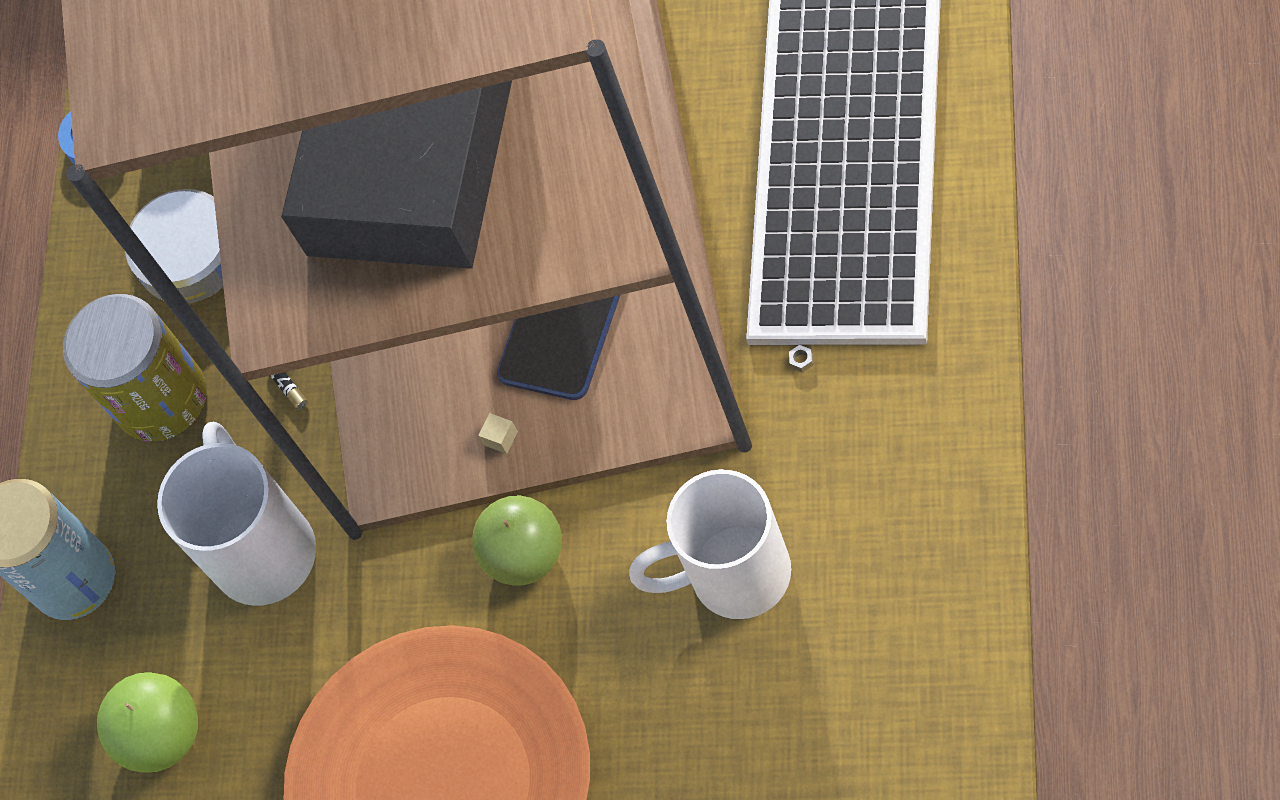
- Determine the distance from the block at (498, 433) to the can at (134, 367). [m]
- 0.26 m
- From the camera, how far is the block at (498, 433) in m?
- 1.94 m
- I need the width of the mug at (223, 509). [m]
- 0.08 m
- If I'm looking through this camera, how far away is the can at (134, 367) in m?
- 1.92 m
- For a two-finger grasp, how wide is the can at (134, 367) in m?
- 0.07 m
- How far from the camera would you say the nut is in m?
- 1.95 m
